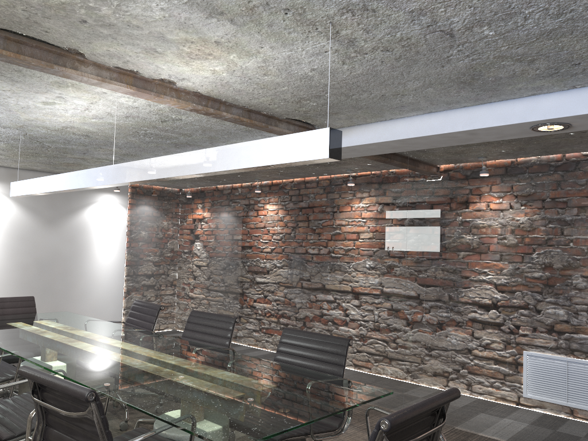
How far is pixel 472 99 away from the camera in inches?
111

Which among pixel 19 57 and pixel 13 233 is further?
pixel 13 233

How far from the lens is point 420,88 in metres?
2.65

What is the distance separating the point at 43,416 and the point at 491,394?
9.74 feet

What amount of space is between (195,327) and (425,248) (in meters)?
1.89

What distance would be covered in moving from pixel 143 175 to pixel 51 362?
3.35 feet

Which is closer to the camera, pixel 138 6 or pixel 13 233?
pixel 138 6

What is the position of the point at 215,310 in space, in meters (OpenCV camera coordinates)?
(-0.89, 1.02, 5.77)

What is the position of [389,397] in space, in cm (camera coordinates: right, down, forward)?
(79, 146, 420)

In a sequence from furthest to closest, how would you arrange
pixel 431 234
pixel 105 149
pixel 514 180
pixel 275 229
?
pixel 275 229 > pixel 105 149 > pixel 431 234 > pixel 514 180

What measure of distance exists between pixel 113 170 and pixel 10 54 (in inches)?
34.5

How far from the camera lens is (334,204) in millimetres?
4713

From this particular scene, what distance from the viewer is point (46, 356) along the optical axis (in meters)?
2.59

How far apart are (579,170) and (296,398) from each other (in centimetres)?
253

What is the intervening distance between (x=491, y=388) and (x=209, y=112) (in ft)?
8.98

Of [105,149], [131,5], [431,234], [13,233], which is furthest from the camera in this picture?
[13,233]

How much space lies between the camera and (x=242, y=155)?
215 cm

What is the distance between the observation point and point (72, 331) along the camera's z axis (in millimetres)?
3323

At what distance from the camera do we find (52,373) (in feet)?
7.81

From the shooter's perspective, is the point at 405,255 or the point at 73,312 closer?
the point at 405,255

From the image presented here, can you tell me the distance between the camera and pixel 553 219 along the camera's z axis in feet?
11.3

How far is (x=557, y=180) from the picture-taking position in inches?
135

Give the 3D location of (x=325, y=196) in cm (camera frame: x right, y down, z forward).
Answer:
(30, -23, 479)
